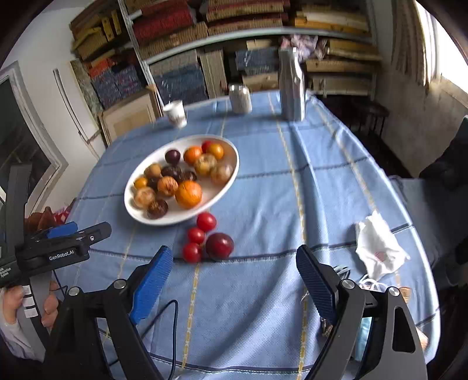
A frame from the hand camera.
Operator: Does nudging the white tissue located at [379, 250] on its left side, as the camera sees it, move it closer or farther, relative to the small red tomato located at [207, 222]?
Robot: farther
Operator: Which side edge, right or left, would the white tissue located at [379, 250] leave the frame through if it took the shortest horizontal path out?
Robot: right
